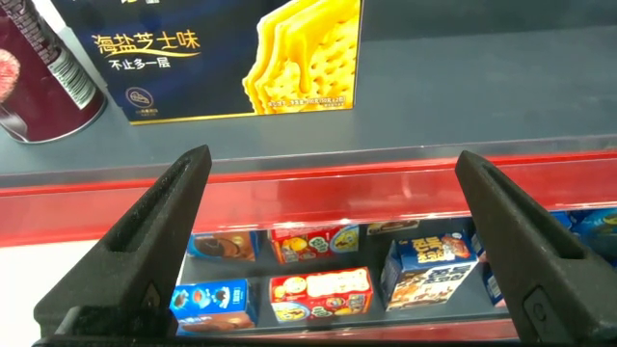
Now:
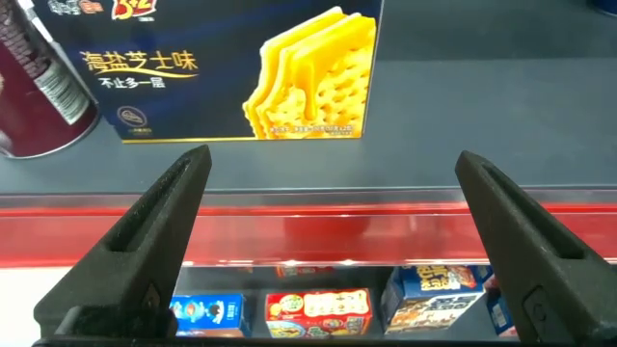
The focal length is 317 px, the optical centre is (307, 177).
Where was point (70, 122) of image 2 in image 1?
[81, 107]
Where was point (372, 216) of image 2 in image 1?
[366, 175]
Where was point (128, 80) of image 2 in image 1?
[136, 61]
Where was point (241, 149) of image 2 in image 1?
[242, 125]
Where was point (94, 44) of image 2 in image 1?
[105, 27]
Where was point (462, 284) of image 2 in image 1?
[456, 255]
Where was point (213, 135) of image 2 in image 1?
[215, 113]
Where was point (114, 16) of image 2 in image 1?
[123, 0]
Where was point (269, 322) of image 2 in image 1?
[274, 304]
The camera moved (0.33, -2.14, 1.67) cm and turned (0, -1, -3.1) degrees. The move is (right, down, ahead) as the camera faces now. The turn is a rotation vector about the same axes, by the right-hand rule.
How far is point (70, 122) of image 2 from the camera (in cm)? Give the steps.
In image 1: (81, 107)
Lens distortion: small
Corrected for the turn = (81, 107) rotated by (0, 1, 3.1) degrees = (93, 96)
Disparity in y = 96 - 122 = -26 px
Pixels from centre = 96 - 177 = -81 px
Depth = (focal length * move down - pixels from centre * move ahead) / disparity = (317 * (-2.14) - (-81) * 1.67) / (-26) = (-678.38 - (-135.27)) / (-26) = -543.11 / (-26) = 20.9 cm
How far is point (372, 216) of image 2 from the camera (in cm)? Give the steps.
In image 1: (366, 175)
Lens distortion: small
Corrected for the turn = (366, 175) rotated by (0, 1, 3.1) degrees = (372, 178)
Disparity in y = 178 - 216 = -38 px
Pixels from centre = 178 - 177 = 1 px
Depth = (focal length * move down - pixels from centre * move ahead) / disparity = (317 * (-2.14) - 1 * 1.67) / (-38) = (-678.38 - 1.67) / (-38) = -680.05 / (-38) = 17.9 cm
